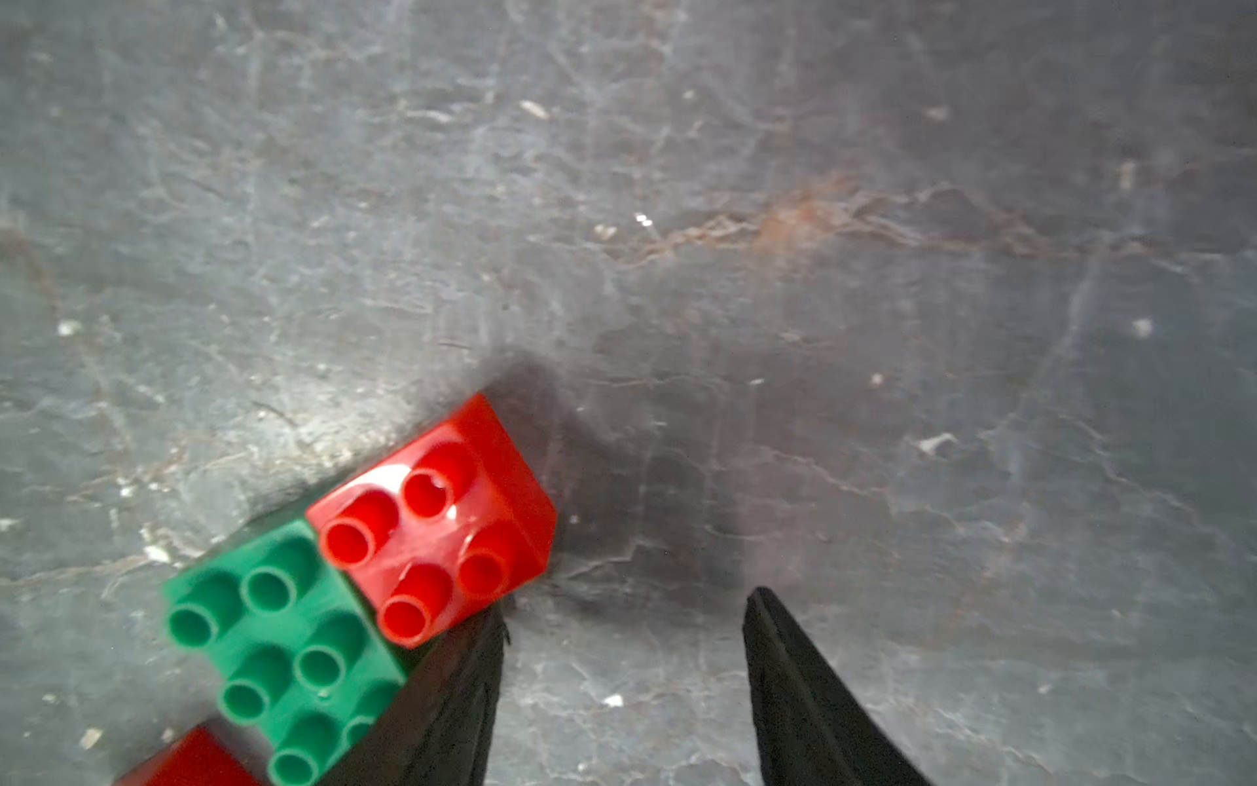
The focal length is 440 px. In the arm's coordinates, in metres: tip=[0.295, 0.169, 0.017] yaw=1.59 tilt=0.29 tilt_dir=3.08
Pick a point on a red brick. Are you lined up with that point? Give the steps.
Red brick: pixel (435, 524)
Going straight down, the gripper lands at: (620, 605)
Offset right in the image ≈ -0.034 m
Offset up in the image ≈ 0.029 m
Image right, in the arm's axes = (cos(yaw), sin(yaw)) = (cos(1.59), sin(1.59)) = (-0.019, 1.000)
Image up, in the arm's axes = (-sin(yaw), cos(yaw)) = (-1.000, -0.019)
Move = offset right × image right + offset up × image up = -0.034 × (-0.019, 1.000) + 0.029 × (-1.000, -0.019) = (-0.028, -0.035) m
Goal = tip + move = (0.295, 0.169) + (-0.028, -0.035) = (0.267, 0.134) m
Length of the move = √((-0.028)² + (-0.035)²) = 0.045 m
Lined up (within 0.02 m)? 0.045 ≥ 0.02, so no
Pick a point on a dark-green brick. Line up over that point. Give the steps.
Dark-green brick: pixel (286, 626)
Going straight down, the gripper lands at: (620, 605)
Offset right in the image ≈ -0.064 m
Offset up in the image ≈ 0.009 m, after correcting for the viewing angle (in raw pixels, the point is below the landing spot)
Image right, in the arm's axes = (cos(yaw), sin(yaw)) = (cos(1.59), sin(1.59)) = (-0.019, 1.000)
Image up, in the arm's axes = (-sin(yaw), cos(yaw)) = (-1.000, -0.019)
Move = offset right × image right + offset up × image up = -0.064 × (-0.019, 1.000) + 0.009 × (-1.000, -0.019) = (-0.008, -0.064) m
Goal = tip + move = (0.295, 0.169) + (-0.008, -0.064) = (0.287, 0.105) m
Length of the move = √((-0.008)² + (-0.064)²) = 0.064 m
Lined up already (within 0.02 m)? 0.064 ≥ 0.02, so no
